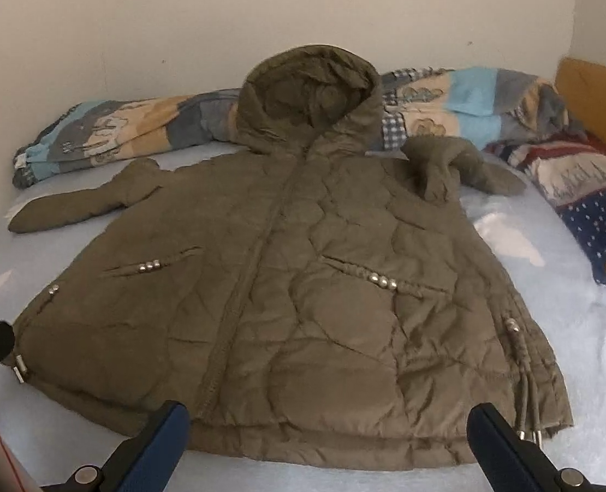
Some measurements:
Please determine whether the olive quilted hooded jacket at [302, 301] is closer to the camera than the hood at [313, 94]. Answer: yes
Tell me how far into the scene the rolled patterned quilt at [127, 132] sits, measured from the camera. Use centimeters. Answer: The depth of the rolled patterned quilt at [127, 132] is 80.0 centimeters.
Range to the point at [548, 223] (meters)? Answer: The point at [548, 223] is at a depth of 0.498 meters.
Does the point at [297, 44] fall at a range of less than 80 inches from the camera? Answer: yes
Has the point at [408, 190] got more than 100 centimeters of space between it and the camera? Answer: no
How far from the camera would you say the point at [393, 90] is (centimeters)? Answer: The range from the camera to the point at [393, 90] is 81.3 centimeters.
